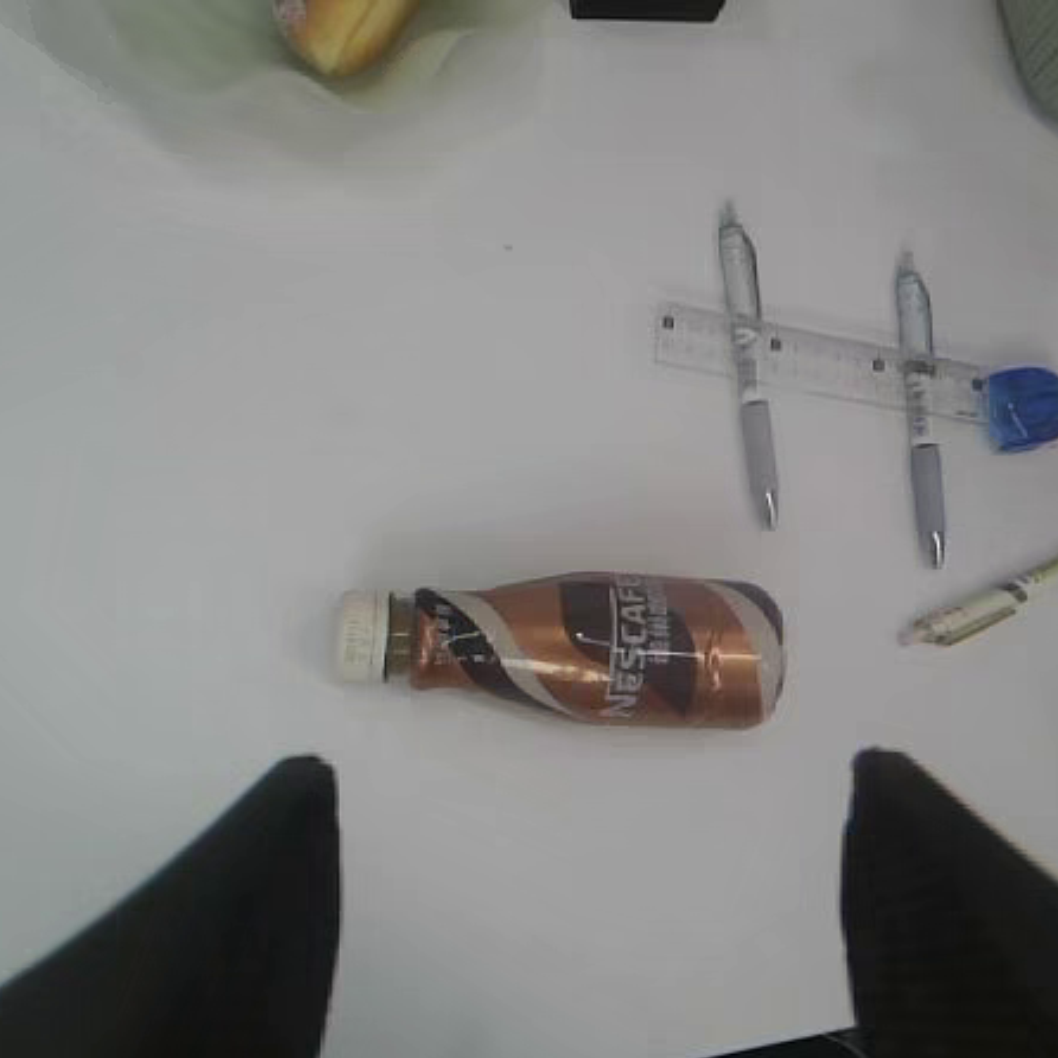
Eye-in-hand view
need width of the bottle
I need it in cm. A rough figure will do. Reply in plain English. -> Roughly 5 cm.
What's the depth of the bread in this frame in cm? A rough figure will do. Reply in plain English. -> The bread sits about 45 cm away.
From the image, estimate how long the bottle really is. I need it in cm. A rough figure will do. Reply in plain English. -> 16 cm.
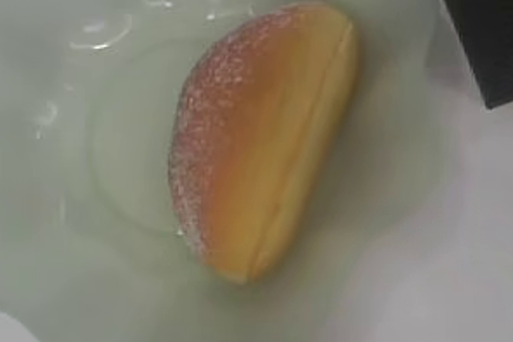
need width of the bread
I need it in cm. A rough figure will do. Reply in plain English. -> Roughly 6 cm.
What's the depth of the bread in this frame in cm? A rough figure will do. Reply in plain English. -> The bread sits about 32 cm away.
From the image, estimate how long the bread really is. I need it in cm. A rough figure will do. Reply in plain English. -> 11 cm.
